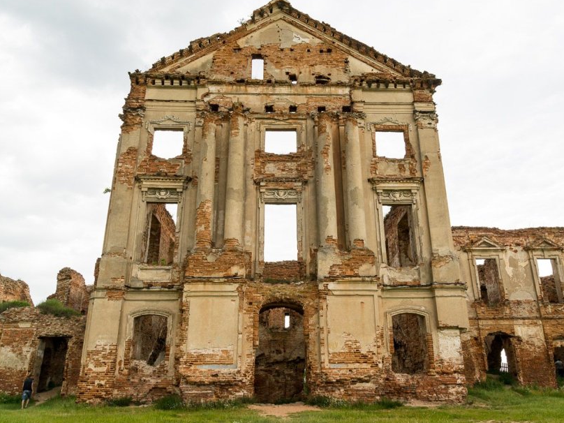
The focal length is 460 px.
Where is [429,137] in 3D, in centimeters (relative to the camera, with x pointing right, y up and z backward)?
(497, 248, -1523)

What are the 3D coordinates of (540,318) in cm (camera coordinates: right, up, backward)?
(1042, -432, -1821)

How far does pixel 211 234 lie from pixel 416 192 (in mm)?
6624

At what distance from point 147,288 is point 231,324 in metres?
2.79

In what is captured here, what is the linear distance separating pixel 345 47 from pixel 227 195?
7.42m

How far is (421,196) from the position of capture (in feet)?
47.8

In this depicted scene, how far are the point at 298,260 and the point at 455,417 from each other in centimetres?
595

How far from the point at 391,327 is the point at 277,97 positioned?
27.7ft

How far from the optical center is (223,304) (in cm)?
1247

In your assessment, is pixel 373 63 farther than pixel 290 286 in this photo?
Yes

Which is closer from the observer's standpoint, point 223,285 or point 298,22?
point 223,285

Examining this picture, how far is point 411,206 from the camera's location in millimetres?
14558

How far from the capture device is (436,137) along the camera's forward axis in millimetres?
15260

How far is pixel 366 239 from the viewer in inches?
537

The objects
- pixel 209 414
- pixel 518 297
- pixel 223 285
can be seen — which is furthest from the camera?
pixel 518 297

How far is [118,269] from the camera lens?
43.9 feet

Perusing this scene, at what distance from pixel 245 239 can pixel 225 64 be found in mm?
6693

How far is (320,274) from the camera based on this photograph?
12852 millimetres

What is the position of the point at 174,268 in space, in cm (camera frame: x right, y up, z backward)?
(-315, -167, -1350)

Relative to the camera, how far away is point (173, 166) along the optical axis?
1490 centimetres

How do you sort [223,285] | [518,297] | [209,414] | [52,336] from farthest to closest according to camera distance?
[518,297] → [52,336] → [223,285] → [209,414]

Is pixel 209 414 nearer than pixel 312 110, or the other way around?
pixel 209 414

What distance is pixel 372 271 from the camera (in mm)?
12917
